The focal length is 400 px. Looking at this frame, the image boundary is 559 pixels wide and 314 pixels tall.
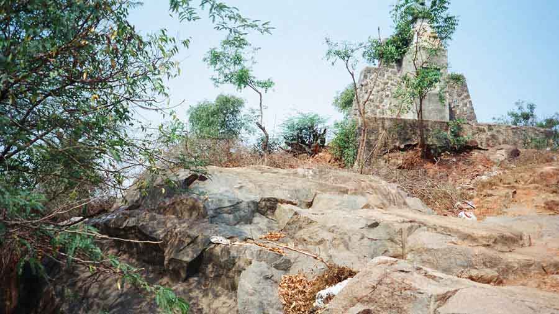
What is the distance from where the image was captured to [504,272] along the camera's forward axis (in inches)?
139

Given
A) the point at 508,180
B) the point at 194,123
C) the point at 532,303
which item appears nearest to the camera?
the point at 532,303

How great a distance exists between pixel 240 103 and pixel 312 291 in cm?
1232

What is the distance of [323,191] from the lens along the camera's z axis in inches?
240

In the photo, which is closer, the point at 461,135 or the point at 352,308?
the point at 352,308

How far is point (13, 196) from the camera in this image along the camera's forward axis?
288 cm

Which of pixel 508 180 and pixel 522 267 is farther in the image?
pixel 508 180

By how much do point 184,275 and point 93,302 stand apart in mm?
1079

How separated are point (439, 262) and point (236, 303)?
191 centimetres

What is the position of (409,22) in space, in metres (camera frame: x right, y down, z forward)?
(3.96, -4.09, 12.18)

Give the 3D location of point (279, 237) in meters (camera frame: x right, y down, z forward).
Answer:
(0.00, 0.92, 4.56)

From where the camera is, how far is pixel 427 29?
12.5 metres

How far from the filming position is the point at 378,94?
1517 centimetres

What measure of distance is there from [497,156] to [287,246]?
882 centimetres

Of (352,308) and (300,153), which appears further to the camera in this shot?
(300,153)

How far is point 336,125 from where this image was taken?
12.9 metres

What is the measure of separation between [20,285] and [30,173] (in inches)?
85.5

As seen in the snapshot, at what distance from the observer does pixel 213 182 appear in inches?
218

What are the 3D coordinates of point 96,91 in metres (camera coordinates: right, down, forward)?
(-1.79, -0.64, 3.91)

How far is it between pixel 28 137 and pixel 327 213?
128 inches

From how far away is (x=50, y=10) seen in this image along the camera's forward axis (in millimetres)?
3184

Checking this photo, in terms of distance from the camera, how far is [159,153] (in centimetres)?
406

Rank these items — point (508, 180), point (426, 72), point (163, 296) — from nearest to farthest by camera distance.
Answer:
point (163, 296) → point (508, 180) → point (426, 72)
